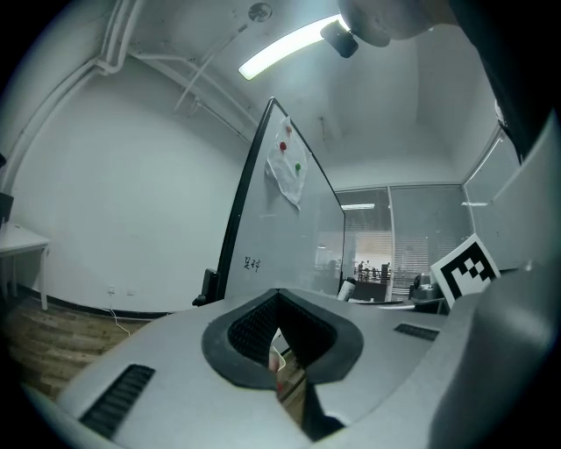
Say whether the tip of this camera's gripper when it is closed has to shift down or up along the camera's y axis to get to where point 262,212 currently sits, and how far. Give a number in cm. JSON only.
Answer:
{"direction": "up", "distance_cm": 8.2}

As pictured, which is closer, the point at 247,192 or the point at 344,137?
the point at 247,192

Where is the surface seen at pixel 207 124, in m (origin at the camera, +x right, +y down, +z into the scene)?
(-1.242, -1.742, 1.822)

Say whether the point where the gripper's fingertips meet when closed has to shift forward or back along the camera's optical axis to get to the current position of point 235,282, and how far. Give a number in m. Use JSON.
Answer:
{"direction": "forward", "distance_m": 0.133}

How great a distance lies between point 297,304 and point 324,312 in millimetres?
20

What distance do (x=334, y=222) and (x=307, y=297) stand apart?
90.2cm

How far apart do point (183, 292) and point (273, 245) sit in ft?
6.668

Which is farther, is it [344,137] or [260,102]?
[344,137]

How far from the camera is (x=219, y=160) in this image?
206.5 centimetres

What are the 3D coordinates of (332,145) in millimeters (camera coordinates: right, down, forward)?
(1110, -1629, 2361)

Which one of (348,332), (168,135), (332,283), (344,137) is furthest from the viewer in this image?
(344,137)

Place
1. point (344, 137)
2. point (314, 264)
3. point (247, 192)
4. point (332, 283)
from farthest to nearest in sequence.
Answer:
point (344, 137)
point (332, 283)
point (314, 264)
point (247, 192)

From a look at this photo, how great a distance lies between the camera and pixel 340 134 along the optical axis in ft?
7.260

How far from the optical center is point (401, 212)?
144.0 centimetres

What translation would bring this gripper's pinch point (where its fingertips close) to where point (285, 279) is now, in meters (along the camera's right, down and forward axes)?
(0.013, 0.115, 0.276)

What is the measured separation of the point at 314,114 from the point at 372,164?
4.439 feet

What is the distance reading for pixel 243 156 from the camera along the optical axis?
2.460m

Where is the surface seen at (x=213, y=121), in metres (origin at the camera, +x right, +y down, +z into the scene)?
(-1.185, -1.883, 1.907)

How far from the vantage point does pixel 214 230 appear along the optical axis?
198.8cm

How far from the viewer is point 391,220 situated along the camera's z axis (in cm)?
149.1

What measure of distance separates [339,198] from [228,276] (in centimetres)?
214.0

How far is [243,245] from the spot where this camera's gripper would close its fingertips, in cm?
17.3

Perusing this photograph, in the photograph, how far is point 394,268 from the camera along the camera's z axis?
1.310 meters

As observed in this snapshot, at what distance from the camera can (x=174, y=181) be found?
151.3 centimetres

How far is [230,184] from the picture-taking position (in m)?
2.230

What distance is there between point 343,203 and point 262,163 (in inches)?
77.03

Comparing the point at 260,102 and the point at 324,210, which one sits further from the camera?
the point at 260,102
